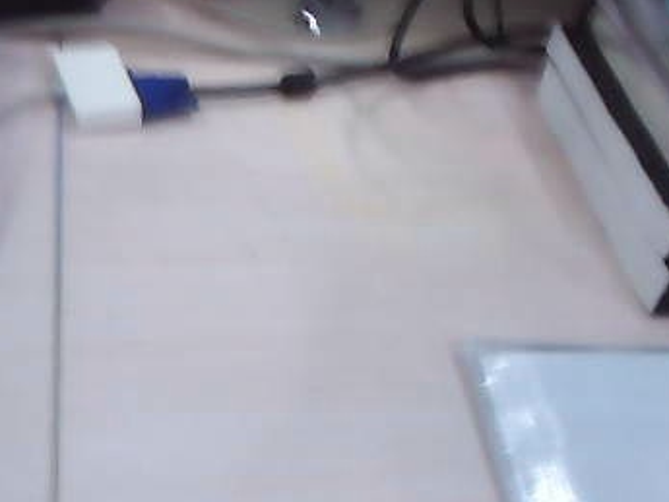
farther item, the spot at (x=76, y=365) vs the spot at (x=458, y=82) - The spot at (x=458, y=82).
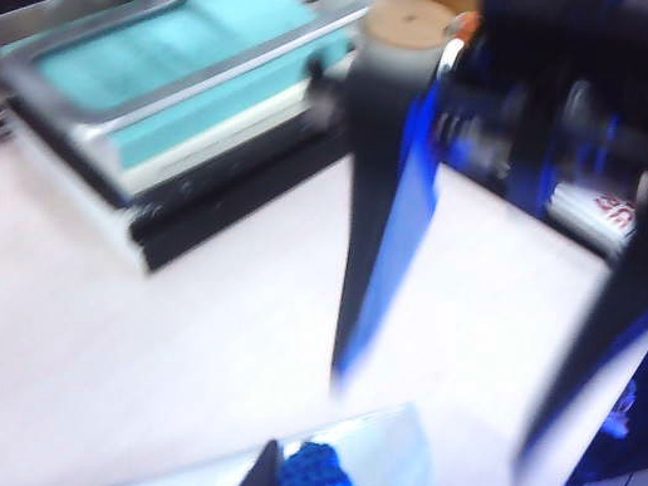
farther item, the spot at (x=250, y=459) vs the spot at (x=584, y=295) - The spot at (x=584, y=295).
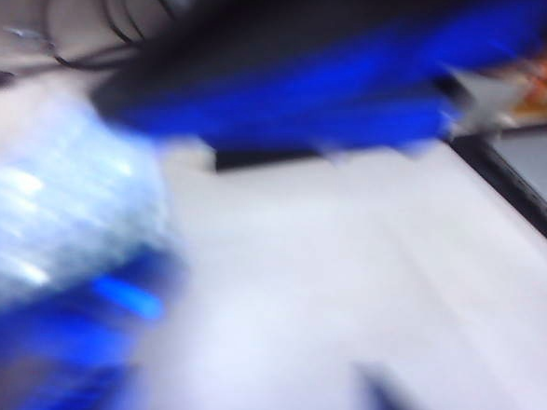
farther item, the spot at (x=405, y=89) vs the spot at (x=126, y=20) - The spot at (x=126, y=20).
